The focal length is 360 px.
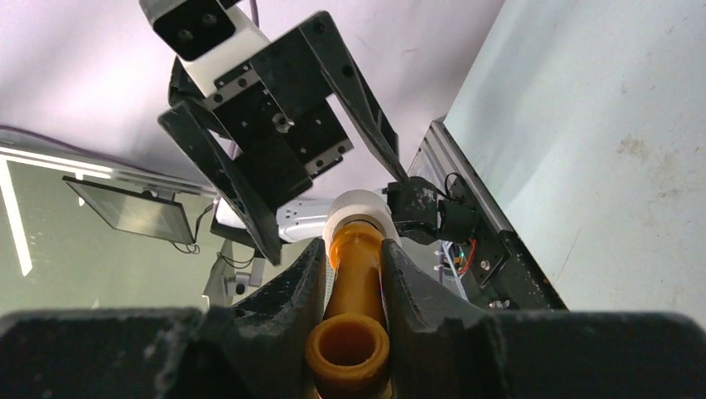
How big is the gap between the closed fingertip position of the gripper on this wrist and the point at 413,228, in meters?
0.363

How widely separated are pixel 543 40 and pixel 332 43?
16.50 inches

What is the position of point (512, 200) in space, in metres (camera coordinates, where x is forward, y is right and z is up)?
(0.503, 0.220, -0.001)

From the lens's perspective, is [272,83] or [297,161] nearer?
[272,83]

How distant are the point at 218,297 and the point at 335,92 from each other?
0.709 metres

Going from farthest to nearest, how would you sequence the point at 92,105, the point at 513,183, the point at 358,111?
the point at 92,105 → the point at 513,183 → the point at 358,111

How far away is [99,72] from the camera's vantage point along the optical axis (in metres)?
0.677

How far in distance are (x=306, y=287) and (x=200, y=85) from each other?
20.2 centimetres

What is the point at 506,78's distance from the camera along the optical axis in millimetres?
572

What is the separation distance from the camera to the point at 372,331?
0.094 meters

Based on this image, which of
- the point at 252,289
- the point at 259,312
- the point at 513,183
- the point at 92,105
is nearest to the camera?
the point at 259,312

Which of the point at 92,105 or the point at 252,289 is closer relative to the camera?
the point at 92,105

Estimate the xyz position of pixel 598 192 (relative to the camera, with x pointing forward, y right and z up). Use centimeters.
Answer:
(37.8, 25.8, 0.8)

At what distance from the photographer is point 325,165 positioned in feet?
0.908

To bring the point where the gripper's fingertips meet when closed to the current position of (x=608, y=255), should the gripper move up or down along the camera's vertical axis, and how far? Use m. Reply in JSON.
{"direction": "down", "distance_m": 0.038}

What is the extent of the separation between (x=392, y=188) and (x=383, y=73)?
0.314 m

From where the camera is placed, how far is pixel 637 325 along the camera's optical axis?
3.2cm

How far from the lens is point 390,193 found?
52.9 centimetres

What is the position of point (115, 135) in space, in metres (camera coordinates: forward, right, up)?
(0.753, -0.511, 0.138)

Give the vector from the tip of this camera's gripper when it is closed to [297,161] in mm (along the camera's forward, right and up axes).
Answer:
(114, -42, 46)

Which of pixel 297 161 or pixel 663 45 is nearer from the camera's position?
pixel 297 161

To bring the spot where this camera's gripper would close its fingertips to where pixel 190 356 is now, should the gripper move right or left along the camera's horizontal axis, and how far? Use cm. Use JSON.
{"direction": "left", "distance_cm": 1.6}

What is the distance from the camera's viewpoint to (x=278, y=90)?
0.244 metres

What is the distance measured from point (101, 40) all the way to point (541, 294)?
2.698 feet

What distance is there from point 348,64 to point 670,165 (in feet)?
0.994

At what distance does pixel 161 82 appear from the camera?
69.8 cm

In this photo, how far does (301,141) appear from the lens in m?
0.274
